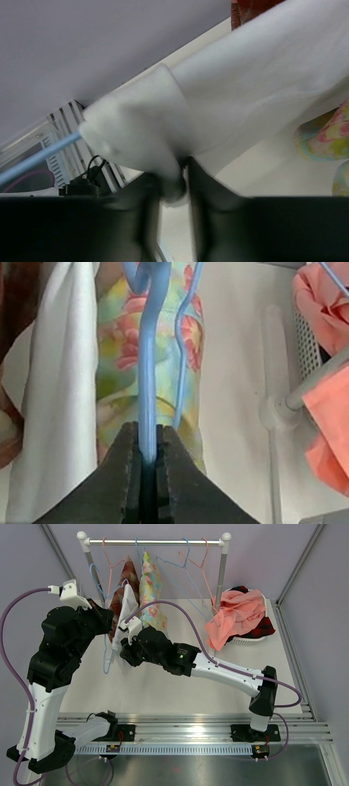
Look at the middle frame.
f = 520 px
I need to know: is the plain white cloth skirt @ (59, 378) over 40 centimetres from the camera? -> no
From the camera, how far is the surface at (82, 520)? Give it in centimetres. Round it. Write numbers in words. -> eight centimetres
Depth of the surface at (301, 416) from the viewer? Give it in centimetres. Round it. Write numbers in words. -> seventy-five centimetres
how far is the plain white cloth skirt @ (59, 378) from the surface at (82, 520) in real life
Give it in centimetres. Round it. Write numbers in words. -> seventeen centimetres
